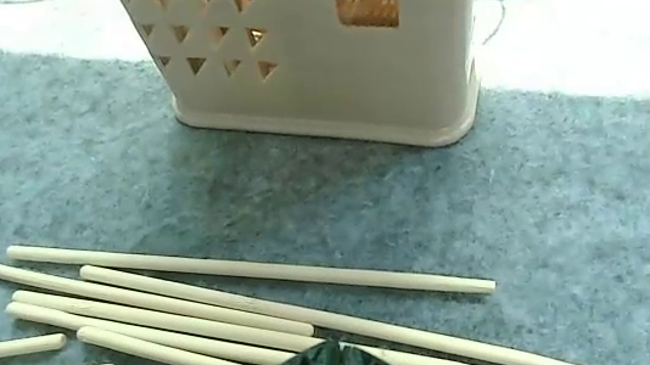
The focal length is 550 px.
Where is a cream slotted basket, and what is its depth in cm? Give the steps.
Pixel: (320, 48)
Edge pixels: (150, 52), (472, 52)
Span in the image = 472 − 150 = 322 px
True span ≈ 13.2 cm
Distance from the camera = focal length × true span ÷ span in the image = 550 × 13.2 ÷ 322 = 22.5 cm
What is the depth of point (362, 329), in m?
0.19
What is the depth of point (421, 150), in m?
0.24
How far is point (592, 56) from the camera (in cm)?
26.1
